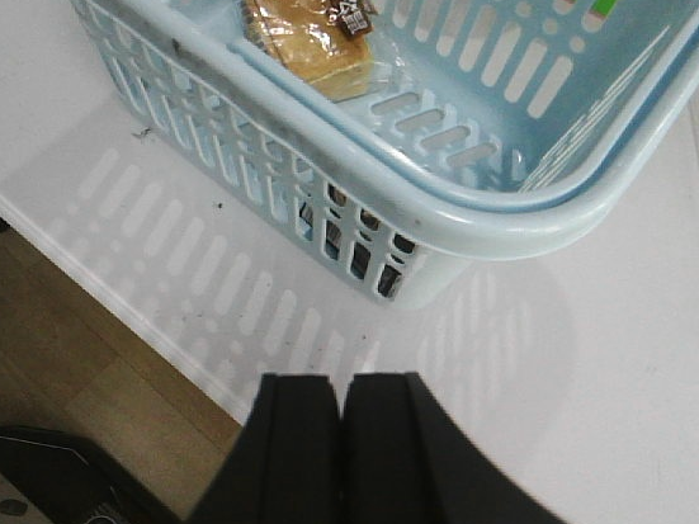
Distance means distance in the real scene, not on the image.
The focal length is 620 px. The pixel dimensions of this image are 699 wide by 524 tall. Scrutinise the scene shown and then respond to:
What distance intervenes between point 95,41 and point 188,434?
86.7 centimetres

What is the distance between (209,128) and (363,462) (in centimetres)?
27.3

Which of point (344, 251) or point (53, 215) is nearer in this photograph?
point (344, 251)

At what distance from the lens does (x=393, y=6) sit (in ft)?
1.425

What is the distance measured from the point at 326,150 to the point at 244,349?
0.187 m

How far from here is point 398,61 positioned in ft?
1.494

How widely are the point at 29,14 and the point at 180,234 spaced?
8.25 inches

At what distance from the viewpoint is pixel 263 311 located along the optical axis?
0.378 meters

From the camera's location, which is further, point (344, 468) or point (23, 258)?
point (23, 258)

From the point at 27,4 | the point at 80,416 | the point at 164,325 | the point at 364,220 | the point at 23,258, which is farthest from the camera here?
the point at 23,258

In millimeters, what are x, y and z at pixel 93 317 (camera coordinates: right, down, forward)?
(-474, 103, 1149)

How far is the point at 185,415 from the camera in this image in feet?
3.615

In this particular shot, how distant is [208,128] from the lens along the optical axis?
0.334m

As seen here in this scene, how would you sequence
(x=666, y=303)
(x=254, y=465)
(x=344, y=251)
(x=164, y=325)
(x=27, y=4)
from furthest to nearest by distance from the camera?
(x=27, y=4)
(x=666, y=303)
(x=164, y=325)
(x=344, y=251)
(x=254, y=465)

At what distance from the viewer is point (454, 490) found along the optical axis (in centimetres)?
7.7

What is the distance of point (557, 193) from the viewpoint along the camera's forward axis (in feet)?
0.695

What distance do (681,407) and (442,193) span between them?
270mm

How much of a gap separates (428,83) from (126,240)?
23.6 centimetres

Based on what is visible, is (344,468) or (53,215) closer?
(344,468)

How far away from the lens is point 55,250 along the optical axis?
0.379 m

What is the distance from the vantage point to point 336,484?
8.4 centimetres

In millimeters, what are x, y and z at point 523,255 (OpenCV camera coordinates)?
(60, -2, 218)

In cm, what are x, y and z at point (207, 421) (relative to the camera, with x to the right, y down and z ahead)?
(-25.1, 28.2, 110.2)
